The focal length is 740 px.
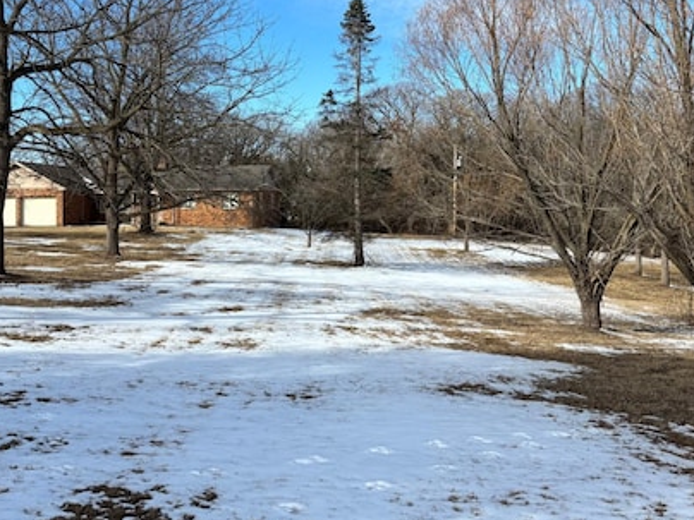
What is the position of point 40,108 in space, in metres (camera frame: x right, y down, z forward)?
(-6.73, -3.32, 15.99)

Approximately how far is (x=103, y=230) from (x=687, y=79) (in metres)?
36.4

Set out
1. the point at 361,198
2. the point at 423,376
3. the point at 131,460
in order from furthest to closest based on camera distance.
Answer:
the point at 361,198 > the point at 423,376 > the point at 131,460

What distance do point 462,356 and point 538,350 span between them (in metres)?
1.74

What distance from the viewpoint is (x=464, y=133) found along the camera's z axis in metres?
16.2

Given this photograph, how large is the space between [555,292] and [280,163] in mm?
23750

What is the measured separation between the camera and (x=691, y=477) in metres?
5.96

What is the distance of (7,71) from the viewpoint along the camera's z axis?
15140 millimetres

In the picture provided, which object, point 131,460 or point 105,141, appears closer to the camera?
point 131,460

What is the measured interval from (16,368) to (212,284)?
37.8 ft

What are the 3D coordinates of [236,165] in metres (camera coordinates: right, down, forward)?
(-2.88, -2.46, 19.09)

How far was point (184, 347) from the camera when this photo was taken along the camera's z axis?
411 inches

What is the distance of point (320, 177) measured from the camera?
3441 cm

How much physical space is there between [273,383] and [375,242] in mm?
33289

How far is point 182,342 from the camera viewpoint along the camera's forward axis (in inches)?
428

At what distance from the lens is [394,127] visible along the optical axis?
2653 centimetres

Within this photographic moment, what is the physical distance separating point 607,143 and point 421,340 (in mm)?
4748

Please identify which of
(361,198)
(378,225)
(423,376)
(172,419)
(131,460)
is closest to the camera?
(131,460)

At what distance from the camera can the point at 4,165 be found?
1536cm

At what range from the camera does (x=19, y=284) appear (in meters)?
16.1

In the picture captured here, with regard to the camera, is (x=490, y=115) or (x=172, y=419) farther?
(x=490, y=115)

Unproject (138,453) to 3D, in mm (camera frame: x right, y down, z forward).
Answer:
(-1540, 1422, 5584)

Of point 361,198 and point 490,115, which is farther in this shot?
point 361,198
